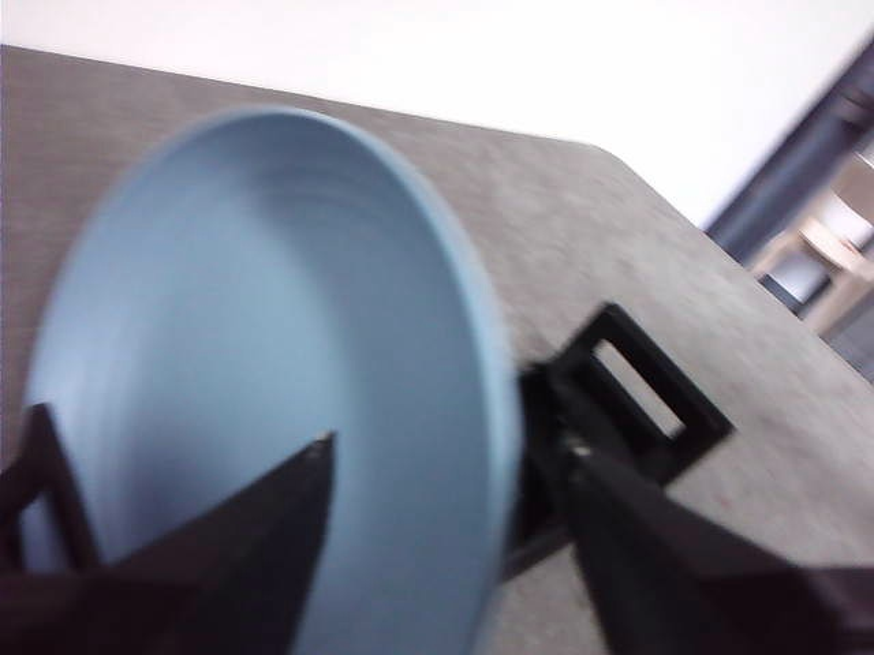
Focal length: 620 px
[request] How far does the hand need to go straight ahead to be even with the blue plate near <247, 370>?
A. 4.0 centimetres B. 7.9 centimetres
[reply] B. 7.9 centimetres
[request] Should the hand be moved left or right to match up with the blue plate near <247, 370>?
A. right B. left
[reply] B. left
